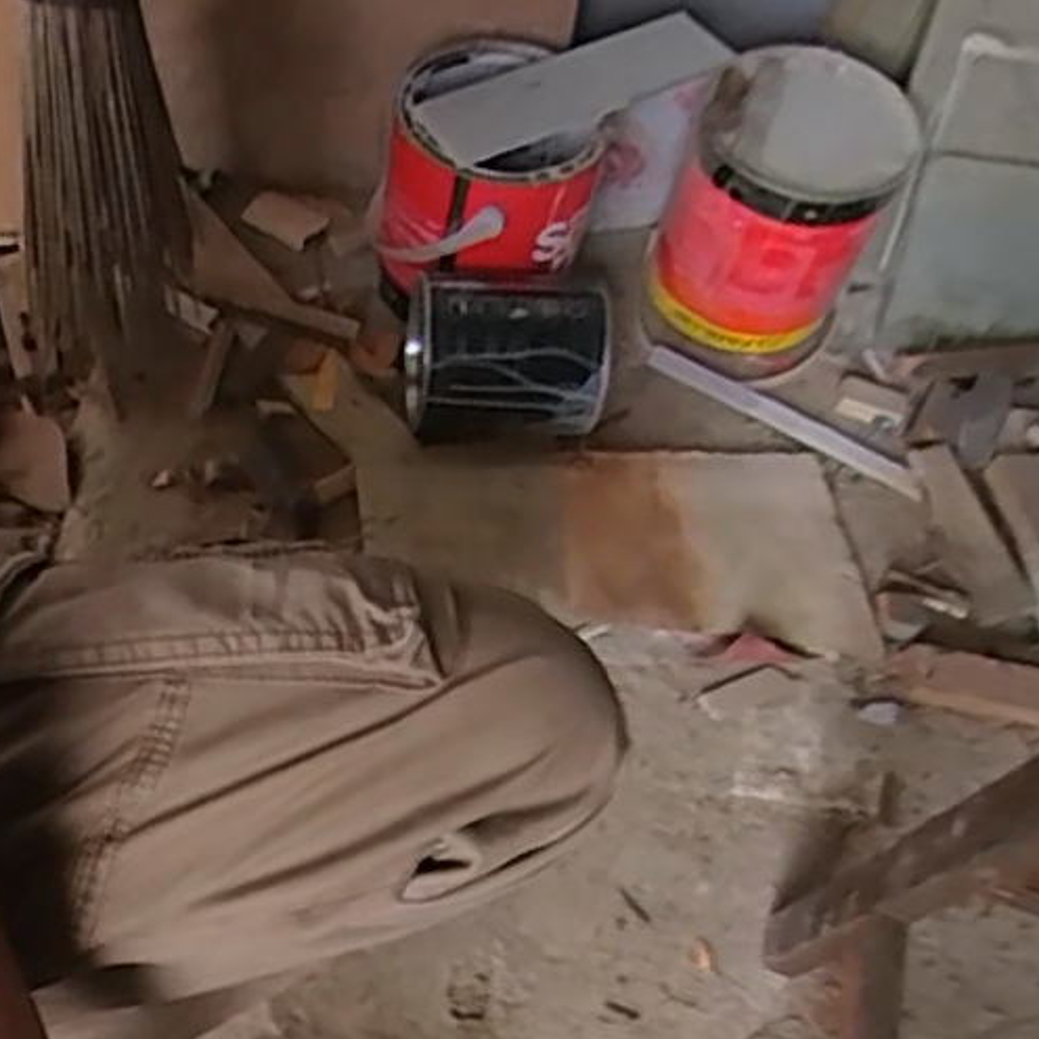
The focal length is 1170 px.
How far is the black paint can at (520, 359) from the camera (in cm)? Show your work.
Opposite edges: (401, 359), (612, 359)
True size ≈ 14.7 cm
Size in the image = 612 − 401 = 211 px
Distance from the camera = focal length × true size / size in the image = 1170 × 14.7 / 211 = 81.5 cm
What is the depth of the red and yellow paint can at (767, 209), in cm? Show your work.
Opposite edges: (860, 59), (704, 358)
True size ≈ 25.4 cm
Size in the image = √((860 − 704)² + (358 − 59)²) = 337 px
Distance from the camera = focal length × true size / size in the image = 1170 × 25.4 / 337 = 88.2 cm
